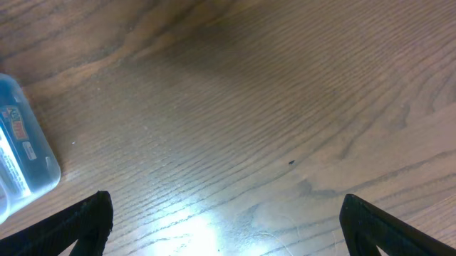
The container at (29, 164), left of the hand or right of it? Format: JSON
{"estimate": "left"}
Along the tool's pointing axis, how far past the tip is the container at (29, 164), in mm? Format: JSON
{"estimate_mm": 84}
